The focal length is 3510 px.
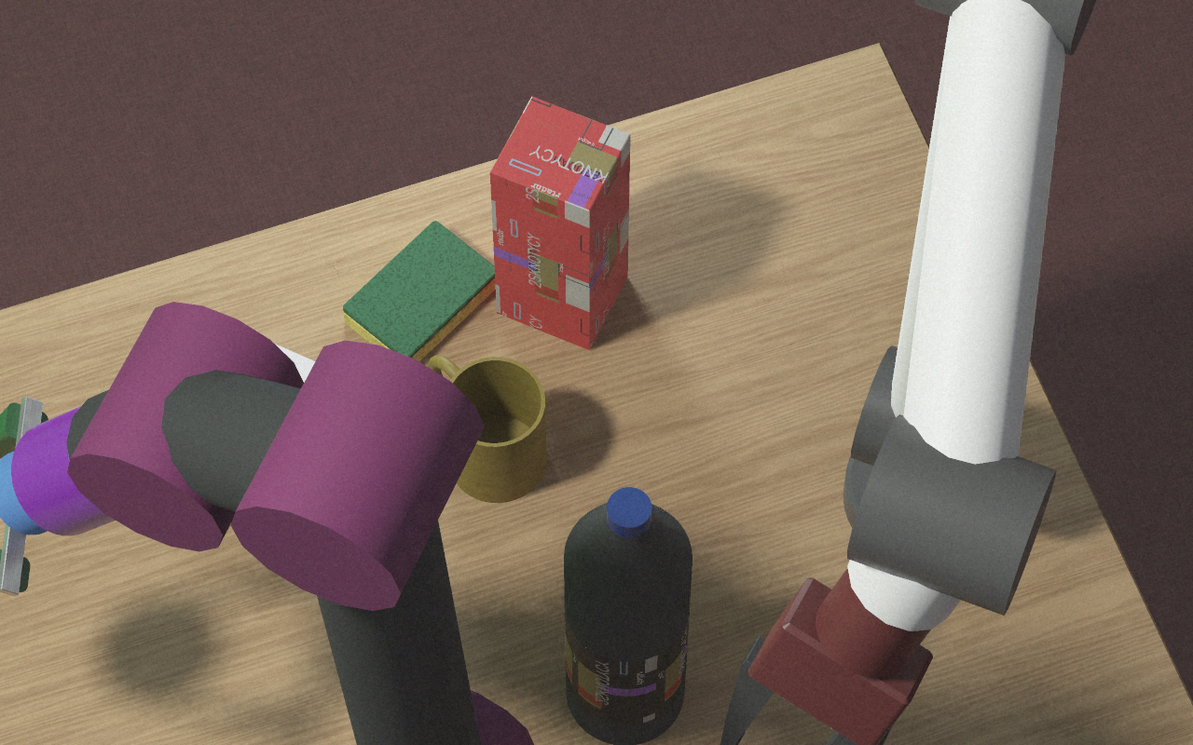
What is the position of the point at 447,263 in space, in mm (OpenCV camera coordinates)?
(-116, -86, 2742)

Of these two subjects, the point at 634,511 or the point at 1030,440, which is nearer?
the point at 634,511

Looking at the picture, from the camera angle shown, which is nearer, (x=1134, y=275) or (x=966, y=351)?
(x=966, y=351)

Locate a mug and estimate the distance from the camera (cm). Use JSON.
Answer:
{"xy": [507, 425], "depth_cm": 269.9}

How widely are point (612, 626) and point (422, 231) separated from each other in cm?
48.5

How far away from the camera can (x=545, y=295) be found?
105.80 inches

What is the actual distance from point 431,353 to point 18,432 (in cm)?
52.2

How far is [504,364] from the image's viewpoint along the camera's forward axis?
262.6 centimetres

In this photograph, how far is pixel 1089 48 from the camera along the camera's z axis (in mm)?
3801

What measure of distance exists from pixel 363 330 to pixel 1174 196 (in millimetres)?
1277

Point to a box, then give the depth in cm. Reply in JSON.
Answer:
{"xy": [560, 222], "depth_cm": 257.9}

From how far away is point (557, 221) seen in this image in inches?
101.54

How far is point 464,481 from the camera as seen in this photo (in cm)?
265.9

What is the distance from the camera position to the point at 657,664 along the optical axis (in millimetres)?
2459

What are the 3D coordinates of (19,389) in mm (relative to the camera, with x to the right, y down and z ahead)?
(-447, 13, 2717)

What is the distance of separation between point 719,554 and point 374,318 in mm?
327

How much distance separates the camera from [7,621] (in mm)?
2625

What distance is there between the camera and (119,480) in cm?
209.4

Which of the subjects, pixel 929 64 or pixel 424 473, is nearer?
pixel 424 473
